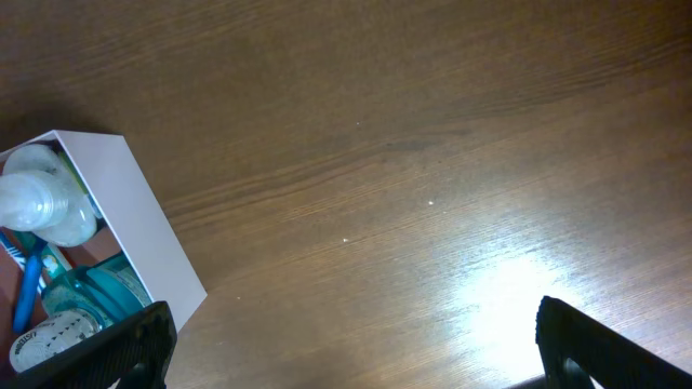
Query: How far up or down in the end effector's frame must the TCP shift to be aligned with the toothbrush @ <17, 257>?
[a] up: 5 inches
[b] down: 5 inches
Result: b
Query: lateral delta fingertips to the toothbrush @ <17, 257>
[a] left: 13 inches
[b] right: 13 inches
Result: a
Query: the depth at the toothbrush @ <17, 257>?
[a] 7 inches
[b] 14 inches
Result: b
